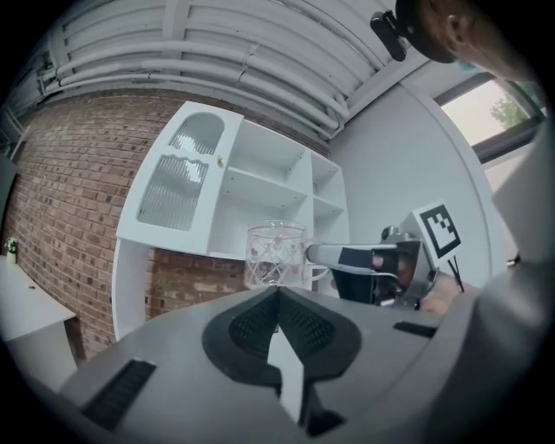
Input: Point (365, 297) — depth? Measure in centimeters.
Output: Estimated at 15 centimeters.
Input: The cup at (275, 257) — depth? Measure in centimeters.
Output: Estimated at 15 centimeters.
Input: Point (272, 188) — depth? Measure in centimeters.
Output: Estimated at 59 centimeters.
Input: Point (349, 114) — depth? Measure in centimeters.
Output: Estimated at 107 centimeters.
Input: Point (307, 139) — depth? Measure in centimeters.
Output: Estimated at 129 centimeters.
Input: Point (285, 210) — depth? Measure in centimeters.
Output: Estimated at 79 centimeters.
